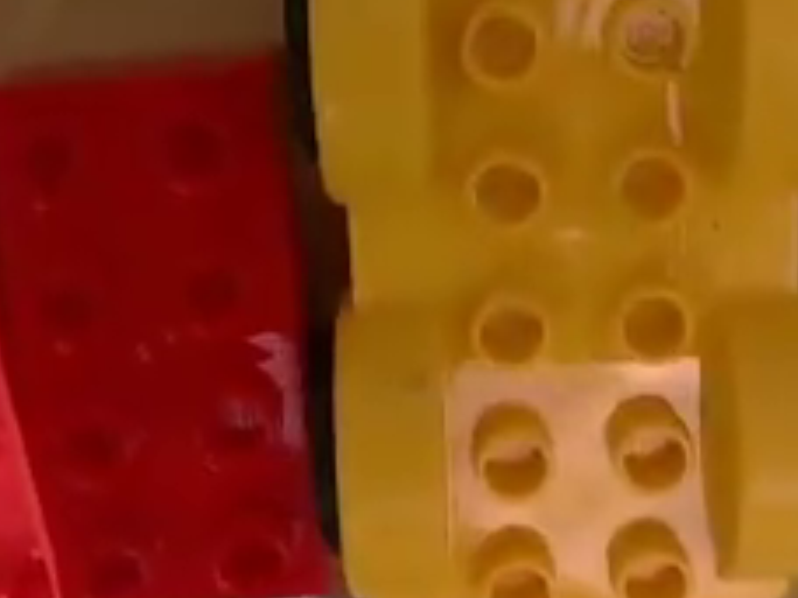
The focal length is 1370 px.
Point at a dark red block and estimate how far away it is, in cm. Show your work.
Position in the image: (148, 330)
Edge pixels: (7, 356), (303, 322)
Span in the image = sqrt((303 - 7)^2 + (356 - 322)^2) = 298 px
Actual span ≈ 3.4 cm
Distance from the camera = focal length * actual span / span in the image = 1370 * 3.4 / 298 = 15.6 cm
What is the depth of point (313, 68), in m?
0.144
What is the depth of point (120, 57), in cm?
16.9
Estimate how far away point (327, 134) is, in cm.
14.4
